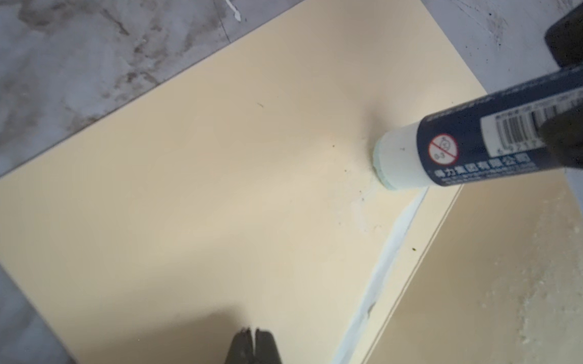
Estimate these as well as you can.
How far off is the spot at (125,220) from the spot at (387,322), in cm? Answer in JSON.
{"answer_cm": 9.6}
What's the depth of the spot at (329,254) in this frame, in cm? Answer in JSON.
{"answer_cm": 12.4}
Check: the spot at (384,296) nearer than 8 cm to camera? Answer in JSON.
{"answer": false}
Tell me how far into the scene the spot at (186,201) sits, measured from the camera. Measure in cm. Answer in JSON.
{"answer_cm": 10.2}
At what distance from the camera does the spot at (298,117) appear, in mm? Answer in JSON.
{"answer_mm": 133}
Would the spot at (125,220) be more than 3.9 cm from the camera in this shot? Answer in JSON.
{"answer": true}
